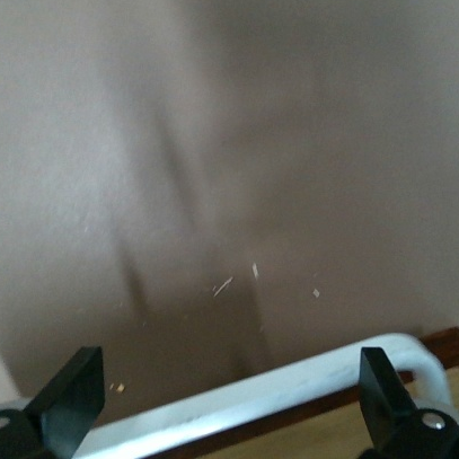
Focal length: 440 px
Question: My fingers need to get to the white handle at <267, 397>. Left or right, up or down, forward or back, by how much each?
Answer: Right 0.013 m, then down 0.012 m, then back 0.005 m.

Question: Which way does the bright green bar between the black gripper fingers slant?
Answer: The bar is white, not green, and it slants up towards the right.

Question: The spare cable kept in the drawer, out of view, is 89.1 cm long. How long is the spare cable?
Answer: 89.1 cm

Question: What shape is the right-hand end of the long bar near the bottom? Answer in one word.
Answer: Curved

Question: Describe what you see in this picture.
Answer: A white bar runs between two black gripper fingers at the bottom, in front of a smooth grey-brown surface with a few small pale bits on it.

